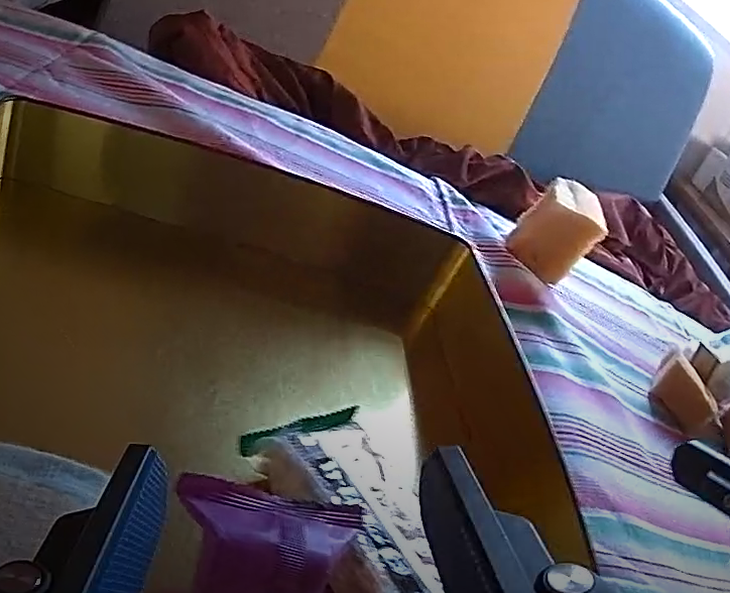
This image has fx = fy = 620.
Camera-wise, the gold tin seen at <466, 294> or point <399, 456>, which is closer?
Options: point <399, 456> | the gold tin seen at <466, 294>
point <399, 456>
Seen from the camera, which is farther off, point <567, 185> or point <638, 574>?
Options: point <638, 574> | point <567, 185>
point <567, 185>
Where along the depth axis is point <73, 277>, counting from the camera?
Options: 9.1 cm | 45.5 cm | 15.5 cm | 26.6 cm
26.6 cm
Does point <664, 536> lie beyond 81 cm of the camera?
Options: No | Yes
No
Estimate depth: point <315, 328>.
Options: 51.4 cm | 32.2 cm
32.2 cm
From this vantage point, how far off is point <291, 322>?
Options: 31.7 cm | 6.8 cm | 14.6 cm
31.7 cm
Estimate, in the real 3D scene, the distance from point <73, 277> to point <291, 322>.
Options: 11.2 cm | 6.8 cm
11.2 cm
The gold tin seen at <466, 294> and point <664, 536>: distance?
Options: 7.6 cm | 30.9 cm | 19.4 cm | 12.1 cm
19.4 cm
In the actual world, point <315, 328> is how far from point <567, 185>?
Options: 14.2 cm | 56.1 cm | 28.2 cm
28.2 cm
